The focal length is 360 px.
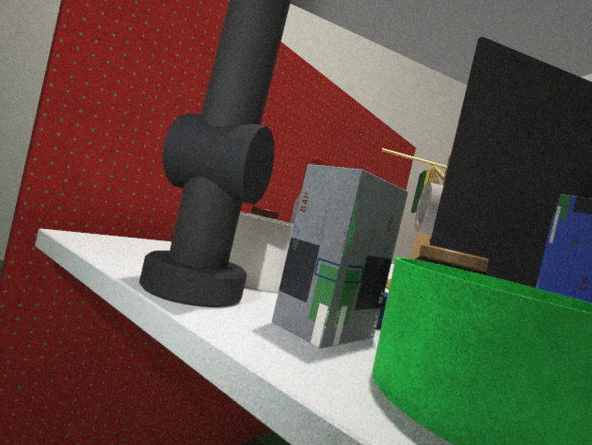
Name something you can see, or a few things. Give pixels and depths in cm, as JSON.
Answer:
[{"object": "monitor", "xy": [516, 159], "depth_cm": 57.2}, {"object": "box", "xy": [339, 255], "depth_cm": 32.4}]

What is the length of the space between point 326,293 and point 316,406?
0.117m

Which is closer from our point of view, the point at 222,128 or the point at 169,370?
the point at 222,128

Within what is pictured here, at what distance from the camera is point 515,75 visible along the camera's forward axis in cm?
56.0

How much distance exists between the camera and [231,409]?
111.6cm

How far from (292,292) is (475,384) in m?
0.181

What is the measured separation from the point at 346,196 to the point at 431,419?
0.181 m

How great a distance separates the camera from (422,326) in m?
0.238

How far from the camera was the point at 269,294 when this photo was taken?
0.484m

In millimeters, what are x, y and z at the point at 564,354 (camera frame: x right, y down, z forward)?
(145, 71, 196)

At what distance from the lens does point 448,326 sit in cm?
22.4

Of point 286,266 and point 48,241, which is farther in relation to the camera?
point 48,241

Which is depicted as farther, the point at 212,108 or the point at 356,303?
the point at 212,108

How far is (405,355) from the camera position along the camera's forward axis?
247mm

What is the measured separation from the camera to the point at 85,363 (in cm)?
75.4

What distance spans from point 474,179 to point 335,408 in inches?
17.86

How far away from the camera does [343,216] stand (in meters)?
0.327

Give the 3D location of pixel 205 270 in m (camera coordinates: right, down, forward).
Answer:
(-0.093, 0.049, 0.373)
